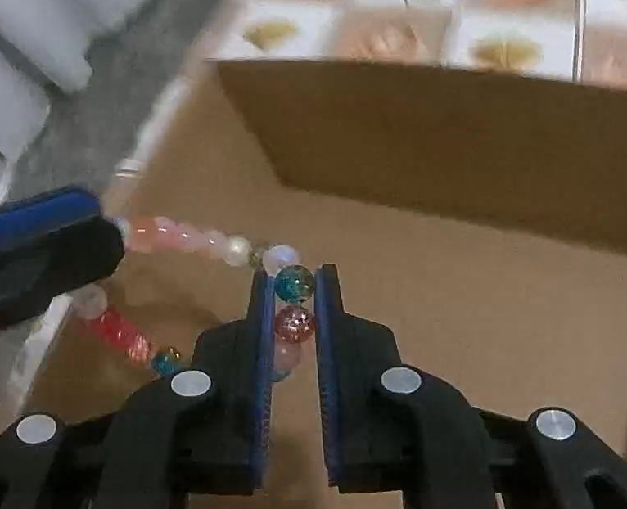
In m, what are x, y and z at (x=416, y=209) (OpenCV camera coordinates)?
(0.057, -0.024, 0.277)

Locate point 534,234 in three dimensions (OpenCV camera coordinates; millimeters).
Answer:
(118, -7, 253)

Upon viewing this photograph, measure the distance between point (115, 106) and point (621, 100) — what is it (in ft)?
4.162

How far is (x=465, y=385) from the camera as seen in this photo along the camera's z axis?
238mm

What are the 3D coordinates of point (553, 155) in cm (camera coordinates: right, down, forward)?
(10.2, -3.8, 19.3)

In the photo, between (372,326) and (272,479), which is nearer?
(372,326)

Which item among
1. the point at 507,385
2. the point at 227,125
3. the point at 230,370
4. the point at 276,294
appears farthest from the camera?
the point at 227,125

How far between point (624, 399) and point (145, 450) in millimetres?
226

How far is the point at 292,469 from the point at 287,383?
1.89 inches

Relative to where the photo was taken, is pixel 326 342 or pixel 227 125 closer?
pixel 326 342

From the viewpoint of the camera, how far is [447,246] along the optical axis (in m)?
0.269

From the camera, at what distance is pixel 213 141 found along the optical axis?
0.810 ft

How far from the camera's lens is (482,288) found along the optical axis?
254 mm

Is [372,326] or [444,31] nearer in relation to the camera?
[372,326]

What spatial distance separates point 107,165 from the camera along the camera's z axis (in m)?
1.115

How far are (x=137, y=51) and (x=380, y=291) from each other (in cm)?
128.0

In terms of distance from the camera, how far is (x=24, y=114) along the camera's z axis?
4.073 ft

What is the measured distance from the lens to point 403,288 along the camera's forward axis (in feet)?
0.882

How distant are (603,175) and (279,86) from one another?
152 mm

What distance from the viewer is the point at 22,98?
1.216 m

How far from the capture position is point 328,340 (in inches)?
4.14

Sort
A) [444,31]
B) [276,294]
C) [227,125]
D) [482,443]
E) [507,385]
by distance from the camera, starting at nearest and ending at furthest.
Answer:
[482,443], [276,294], [507,385], [227,125], [444,31]

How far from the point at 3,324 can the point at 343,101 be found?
0.170 m
